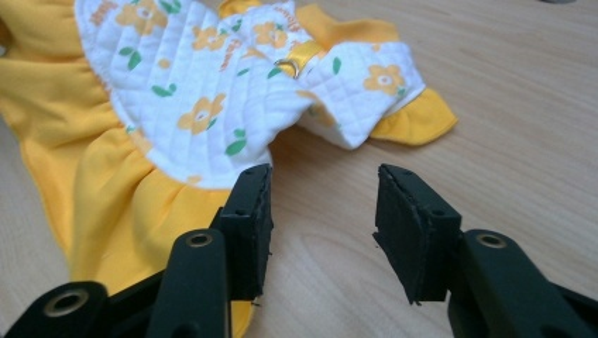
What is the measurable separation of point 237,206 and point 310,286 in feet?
0.298

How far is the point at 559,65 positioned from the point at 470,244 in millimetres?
271

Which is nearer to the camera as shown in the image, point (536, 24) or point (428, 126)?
point (428, 126)

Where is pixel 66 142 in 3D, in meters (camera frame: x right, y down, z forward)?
(-0.143, -0.016, 0.188)

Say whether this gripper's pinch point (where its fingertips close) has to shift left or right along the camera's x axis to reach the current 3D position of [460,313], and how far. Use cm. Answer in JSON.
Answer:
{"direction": "right", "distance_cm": 2.7}

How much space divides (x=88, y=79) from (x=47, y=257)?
0.105 meters

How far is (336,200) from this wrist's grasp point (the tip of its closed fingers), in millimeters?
70

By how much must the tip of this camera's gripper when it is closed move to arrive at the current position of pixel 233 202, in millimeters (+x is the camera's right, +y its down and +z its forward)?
(-26, 2, -33)

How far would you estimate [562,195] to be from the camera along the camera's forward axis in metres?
0.175

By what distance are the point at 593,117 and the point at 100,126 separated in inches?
12.64

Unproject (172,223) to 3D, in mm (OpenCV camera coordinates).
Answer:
(-48, 21, 116)

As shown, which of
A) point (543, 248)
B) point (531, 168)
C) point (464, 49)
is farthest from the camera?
point (464, 49)

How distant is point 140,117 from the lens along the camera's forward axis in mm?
176

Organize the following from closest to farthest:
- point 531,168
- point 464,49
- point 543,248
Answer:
point 543,248 < point 531,168 < point 464,49

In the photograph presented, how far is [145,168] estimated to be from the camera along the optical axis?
0.154 metres

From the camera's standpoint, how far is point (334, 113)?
20.8cm

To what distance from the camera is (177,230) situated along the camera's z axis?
0.372 ft

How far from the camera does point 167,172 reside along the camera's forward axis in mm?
151

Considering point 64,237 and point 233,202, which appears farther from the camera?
point 64,237

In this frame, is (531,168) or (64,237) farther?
(531,168)

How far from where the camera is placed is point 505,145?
19.9cm

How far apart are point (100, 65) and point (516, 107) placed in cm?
28.2

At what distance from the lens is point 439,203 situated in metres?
0.076

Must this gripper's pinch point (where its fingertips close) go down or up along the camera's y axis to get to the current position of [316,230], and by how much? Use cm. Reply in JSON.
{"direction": "down", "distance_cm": 2.7}

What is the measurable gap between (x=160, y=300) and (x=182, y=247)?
0.015 m

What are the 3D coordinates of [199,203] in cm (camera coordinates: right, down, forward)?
(-3.9, 1.4, 12.2)

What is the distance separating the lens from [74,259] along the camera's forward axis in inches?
5.88
